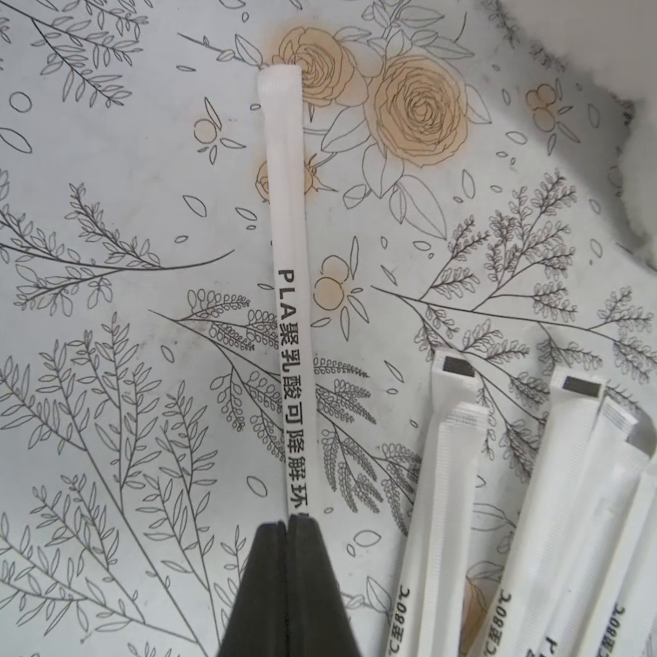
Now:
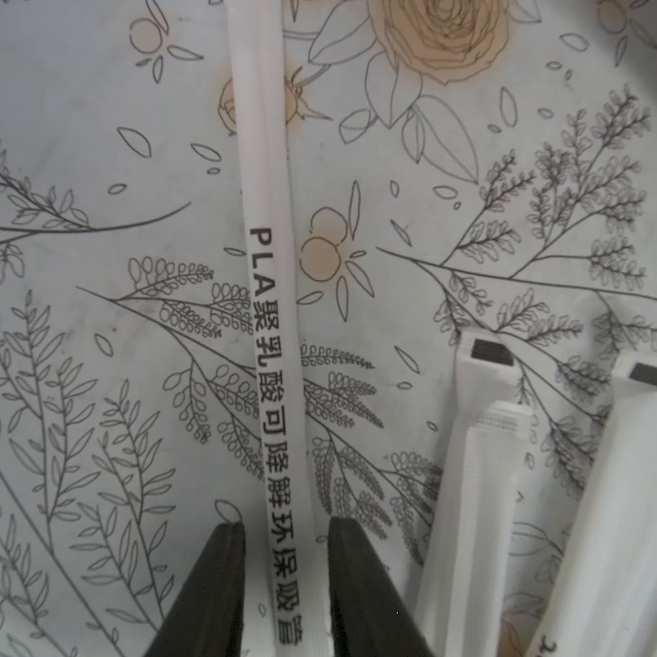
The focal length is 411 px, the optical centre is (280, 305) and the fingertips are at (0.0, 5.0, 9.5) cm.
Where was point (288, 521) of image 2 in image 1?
[303, 491]
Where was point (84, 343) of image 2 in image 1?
[153, 352]
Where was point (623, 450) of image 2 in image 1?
[558, 444]
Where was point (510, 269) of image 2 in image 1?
[472, 304]
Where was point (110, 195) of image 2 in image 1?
[176, 243]
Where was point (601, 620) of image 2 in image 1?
[547, 583]
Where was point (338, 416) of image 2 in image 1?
[341, 413]
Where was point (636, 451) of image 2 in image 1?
[567, 445]
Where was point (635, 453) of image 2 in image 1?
[567, 446]
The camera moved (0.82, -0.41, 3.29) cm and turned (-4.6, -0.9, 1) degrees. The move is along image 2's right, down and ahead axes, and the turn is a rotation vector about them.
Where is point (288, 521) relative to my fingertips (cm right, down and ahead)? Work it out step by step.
Same point in image 1: (303, 491)
Lens distortion: small
With the camera's turn undone = (303, 491) rotated by (4.6, 0.9, -1) degrees = (312, 452)
Shift in y = 452 − 521 = -69 px
Pixels from centre = 452 − 305 = 147 px
Depth = (focal length × move down − pixels from centre × move ahead) ÷ shift = (411 × (-0.41) − 147 × 3.29) ÷ (-69) = (-168.51 − 483.63) ÷ (-69) = -652.14 ÷ (-69) = 9.5 cm
Right of the camera ≈ 0.2 cm
Down from the camera ≈ 4.6 cm
From the fingertips = (right, down, depth) − fingertips = (0.2, 4.6, 9.5) − (0.0, 5.0, 9.5) = (0.2, -0.4, 0.0) cm
Between the fingers? yes
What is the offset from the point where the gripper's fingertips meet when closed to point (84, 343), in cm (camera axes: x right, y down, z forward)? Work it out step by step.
Same point in image 1: (153, 352)
Lens distortion: small
With the camera's turn undone = (153, 352) rotated by (4.6, 0.9, -1) degrees = (161, 321)
Shift in x = 161 − 84 = 77 px
Pixels from centre = 161 − 280 = -119 px
Depth = (focal length × move right − pixels from centre × move ahead) ÷ shift = (411 × 0.82 − (-119) × 3.29) ÷ 77 = (337.02 − (-391.51)) ÷ 77 = 728.53 ÷ 77 = 9.5 cm
Right of the camera = (x − centre x) × depth ÷ focal length = (84 − 280) × 9.5 ÷ 411 = -4.5 cm
Down from the camera = (y − centre y) × depth ÷ focal length = (343 − 305) × 9.5 ÷ 411 = 0.9 cm
From the fingertips = (right, down, depth) − fingertips = (-4.5, 0.9, 9.5) − (0.0, 5.0, 9.5) = (-4.5, -4.1, 0.0) cm
Between the fingers? no
